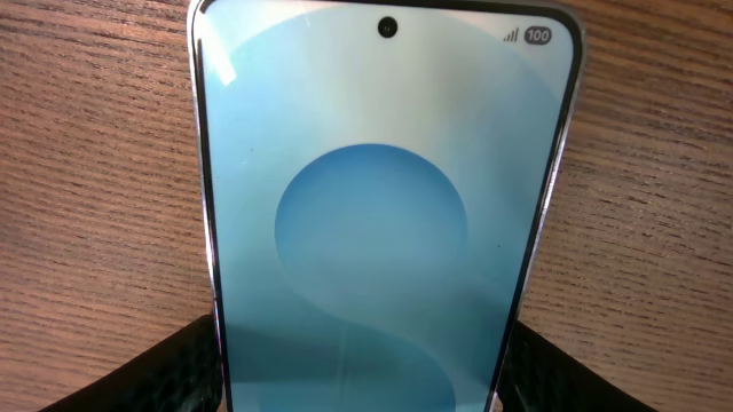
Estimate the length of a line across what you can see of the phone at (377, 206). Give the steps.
Real span ≈ 7.0 cm
Endpoints: (204, 206), (546, 206)
Span in the image = 546 - 204 = 342 px
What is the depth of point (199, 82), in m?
0.068
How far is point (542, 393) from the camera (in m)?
0.074
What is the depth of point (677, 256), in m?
0.090
